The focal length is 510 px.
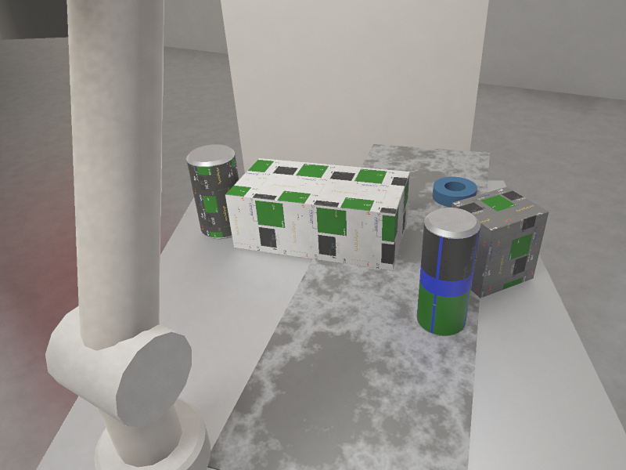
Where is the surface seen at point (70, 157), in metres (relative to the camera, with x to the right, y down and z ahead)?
(-1.212, -0.385, 2.529)

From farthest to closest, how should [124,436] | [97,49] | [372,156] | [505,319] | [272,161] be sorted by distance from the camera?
1. [372,156]
2. [272,161]
3. [505,319]
4. [124,436]
5. [97,49]

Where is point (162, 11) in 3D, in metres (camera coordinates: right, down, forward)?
(-0.088, -0.130, 0.296)

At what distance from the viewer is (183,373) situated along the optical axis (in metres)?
0.376

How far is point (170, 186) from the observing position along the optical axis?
2.205 metres

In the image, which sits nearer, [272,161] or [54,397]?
[272,161]

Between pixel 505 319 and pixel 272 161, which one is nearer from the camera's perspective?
pixel 505 319

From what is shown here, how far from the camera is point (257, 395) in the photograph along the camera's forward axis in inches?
19.42

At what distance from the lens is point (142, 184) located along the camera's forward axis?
0.312 m

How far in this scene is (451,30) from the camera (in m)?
1.028

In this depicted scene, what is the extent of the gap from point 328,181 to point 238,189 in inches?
4.73

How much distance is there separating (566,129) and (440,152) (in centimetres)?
189.4

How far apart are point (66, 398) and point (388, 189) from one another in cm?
104.7

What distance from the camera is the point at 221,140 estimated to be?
2.612 meters

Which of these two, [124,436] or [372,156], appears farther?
[372,156]

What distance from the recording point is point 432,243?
488mm

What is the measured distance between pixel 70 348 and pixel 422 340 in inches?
13.67

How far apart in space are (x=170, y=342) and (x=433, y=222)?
0.269m

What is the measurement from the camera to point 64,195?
219.0 cm

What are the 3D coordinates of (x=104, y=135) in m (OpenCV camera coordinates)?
(-0.121, -0.058, 0.294)

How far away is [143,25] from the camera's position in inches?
11.19

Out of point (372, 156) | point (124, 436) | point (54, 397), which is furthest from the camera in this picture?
point (54, 397)

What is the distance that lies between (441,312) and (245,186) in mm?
309
